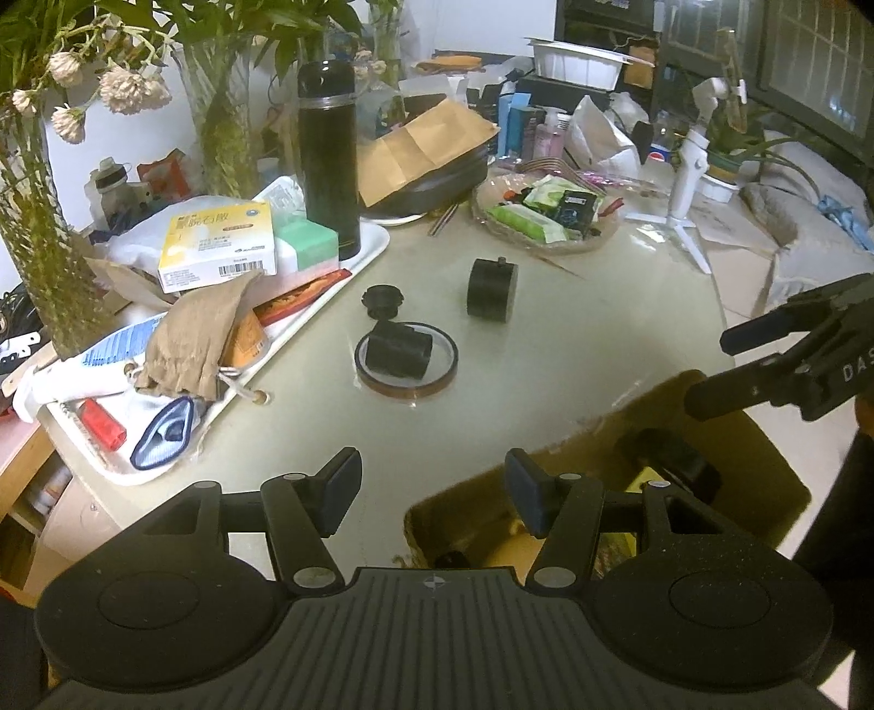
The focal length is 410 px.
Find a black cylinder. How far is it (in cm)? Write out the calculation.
Pixel: (492, 290)
Opposite edges: (487, 320), (495, 260)
Apparent size = √((495 - 487)² + (320 - 260)²) = 61 px
Actual size ≈ 5.8 cm
Distance from the camera = focal length × actual size / apparent size = 410 × 5.8 / 61 = 39.0 cm
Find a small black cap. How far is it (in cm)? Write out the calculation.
Pixel: (383, 301)
Opposite edges: (362, 304), (403, 300)
Apparent size = √((403 - 362)² + (304 - 300)²) = 41 px
Actual size ≈ 3.9 cm
Distance from the camera = focal length × actual size / apparent size = 410 × 3.9 / 41 = 39.0 cm
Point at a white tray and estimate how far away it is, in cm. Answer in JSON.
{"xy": [377, 241], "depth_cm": 48.6}
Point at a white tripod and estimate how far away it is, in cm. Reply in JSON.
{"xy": [689, 181], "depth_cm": 50.0}
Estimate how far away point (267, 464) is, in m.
0.279
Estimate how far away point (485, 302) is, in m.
0.368
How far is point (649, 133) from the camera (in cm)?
87.7
